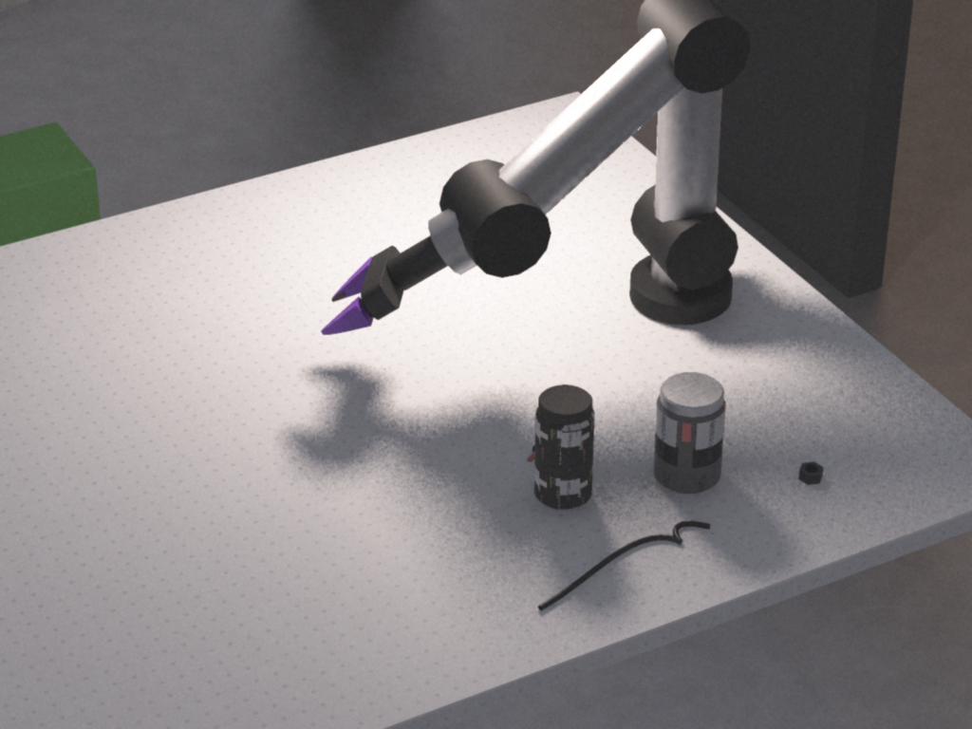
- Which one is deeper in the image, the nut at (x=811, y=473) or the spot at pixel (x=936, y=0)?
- The spot at pixel (x=936, y=0)
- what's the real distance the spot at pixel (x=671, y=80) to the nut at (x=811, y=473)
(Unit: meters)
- Around 0.50m
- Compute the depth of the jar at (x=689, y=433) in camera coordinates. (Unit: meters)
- Around 2.91m
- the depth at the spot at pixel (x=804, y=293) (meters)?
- Around 3.31m
